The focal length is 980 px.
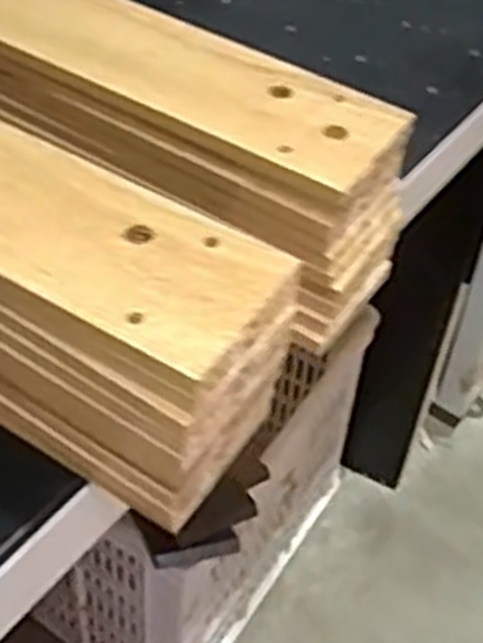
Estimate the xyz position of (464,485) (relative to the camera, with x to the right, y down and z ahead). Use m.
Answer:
(0.352, 0.253, 1.599)

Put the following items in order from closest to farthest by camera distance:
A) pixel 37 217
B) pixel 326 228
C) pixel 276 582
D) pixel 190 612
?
pixel 37 217 < pixel 326 228 < pixel 190 612 < pixel 276 582

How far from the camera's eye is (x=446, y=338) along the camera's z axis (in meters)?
1.466

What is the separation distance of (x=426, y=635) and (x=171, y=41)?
1102 millimetres

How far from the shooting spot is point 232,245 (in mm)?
482

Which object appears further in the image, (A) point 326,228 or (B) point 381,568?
(B) point 381,568

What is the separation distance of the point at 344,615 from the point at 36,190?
3.613ft

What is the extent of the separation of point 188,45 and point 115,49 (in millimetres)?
47

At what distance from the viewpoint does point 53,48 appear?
1.955ft

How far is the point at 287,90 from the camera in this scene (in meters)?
0.574

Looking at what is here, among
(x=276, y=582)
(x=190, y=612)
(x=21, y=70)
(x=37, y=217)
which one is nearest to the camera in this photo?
(x=37, y=217)

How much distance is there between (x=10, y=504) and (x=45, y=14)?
1.010 feet

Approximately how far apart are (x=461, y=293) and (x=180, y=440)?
103.9cm

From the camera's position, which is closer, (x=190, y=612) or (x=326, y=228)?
(x=326, y=228)

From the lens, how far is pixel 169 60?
0.585 m

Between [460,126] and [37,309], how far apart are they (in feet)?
1.475

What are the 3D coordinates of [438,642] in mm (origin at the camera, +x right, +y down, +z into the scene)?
(278, 443, 1463)

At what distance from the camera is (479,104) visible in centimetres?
79.8

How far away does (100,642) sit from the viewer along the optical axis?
4.376 ft

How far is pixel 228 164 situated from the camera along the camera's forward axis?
55.9 cm

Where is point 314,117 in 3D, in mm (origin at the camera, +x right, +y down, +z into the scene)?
(42, -118, 556)

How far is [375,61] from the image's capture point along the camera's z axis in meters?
0.821
